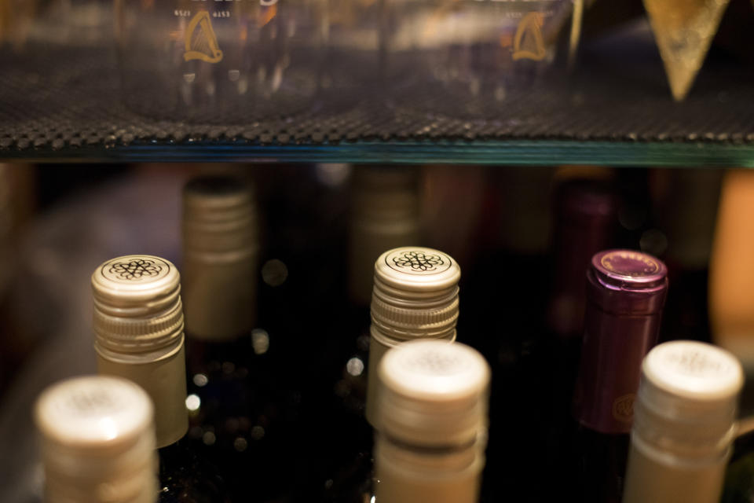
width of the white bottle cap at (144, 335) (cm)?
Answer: Roughly 3.0 centimetres.
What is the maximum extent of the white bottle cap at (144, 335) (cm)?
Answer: Roughly 6.3 centimetres.
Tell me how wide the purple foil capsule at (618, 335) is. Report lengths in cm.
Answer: Roughly 2.5 centimetres.
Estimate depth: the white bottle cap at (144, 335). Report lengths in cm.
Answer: Roughly 39.0 centimetres.
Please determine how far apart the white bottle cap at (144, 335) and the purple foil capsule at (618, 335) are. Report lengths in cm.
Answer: Roughly 16.2 centimetres.
